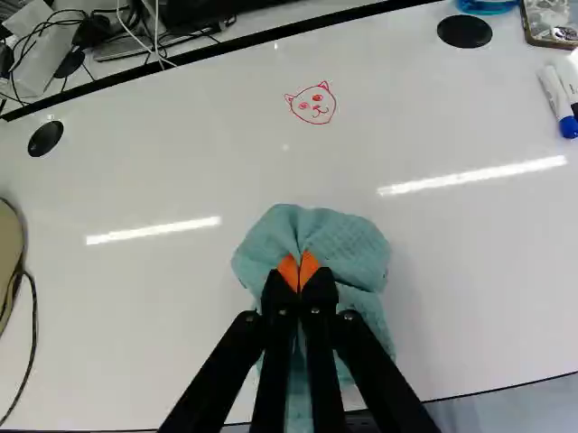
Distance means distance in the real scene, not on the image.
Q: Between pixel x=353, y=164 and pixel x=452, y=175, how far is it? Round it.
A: 13 cm
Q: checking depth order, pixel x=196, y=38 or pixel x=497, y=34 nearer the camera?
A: Pixel x=497, y=34
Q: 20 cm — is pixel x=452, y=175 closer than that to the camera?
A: No
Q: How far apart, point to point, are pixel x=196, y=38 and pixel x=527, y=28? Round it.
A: 61 cm
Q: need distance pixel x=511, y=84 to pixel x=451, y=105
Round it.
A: 10 cm
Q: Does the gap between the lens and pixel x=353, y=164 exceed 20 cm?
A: Yes
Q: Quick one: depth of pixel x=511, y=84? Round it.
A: 32 cm
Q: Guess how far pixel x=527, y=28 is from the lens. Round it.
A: 34 cm
